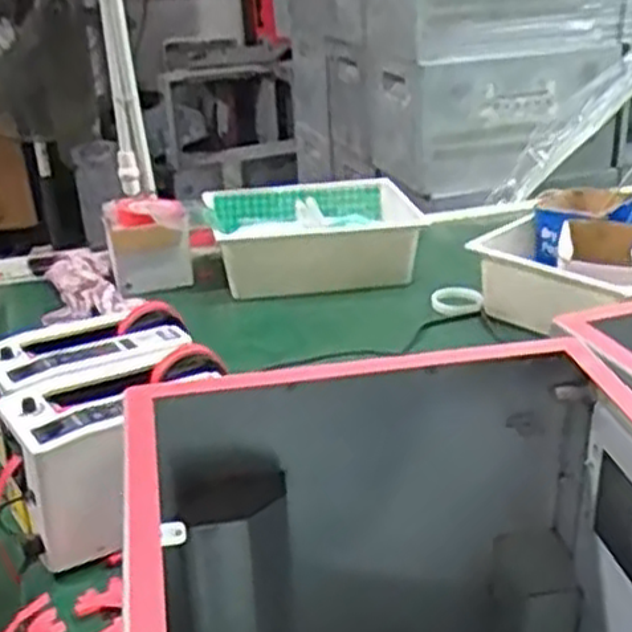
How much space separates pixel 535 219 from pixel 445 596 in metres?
0.919

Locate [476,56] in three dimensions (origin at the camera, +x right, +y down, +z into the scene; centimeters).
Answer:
(40.1, -64.8, 226.7)

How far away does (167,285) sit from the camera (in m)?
1.516

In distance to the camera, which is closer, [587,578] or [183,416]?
[183,416]

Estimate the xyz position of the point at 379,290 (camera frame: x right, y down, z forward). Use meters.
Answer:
(0.108, -0.043, 1.533)

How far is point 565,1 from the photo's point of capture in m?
2.256

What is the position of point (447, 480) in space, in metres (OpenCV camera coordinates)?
(0.097, 0.121, 0.658)

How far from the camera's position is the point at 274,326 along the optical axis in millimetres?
1479

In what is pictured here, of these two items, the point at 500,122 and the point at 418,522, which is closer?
the point at 418,522

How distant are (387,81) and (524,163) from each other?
41.4 cm

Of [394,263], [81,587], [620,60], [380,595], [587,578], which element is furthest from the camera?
[620,60]

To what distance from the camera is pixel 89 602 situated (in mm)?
811

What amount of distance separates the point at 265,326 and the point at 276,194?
36.5cm

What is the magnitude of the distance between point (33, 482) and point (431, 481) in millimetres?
401

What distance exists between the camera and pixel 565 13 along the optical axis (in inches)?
89.10

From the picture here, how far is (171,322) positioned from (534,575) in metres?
0.518

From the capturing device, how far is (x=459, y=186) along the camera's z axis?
2.315 metres

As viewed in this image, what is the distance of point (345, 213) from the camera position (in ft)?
5.512

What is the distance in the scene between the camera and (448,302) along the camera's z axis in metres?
1.486

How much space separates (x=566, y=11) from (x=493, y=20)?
0.195 m

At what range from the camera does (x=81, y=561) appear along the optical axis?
87.8cm

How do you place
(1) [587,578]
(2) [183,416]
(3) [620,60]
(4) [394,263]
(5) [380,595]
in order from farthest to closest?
(3) [620,60], (4) [394,263], (5) [380,595], (1) [587,578], (2) [183,416]

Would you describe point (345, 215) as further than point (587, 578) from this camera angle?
Yes
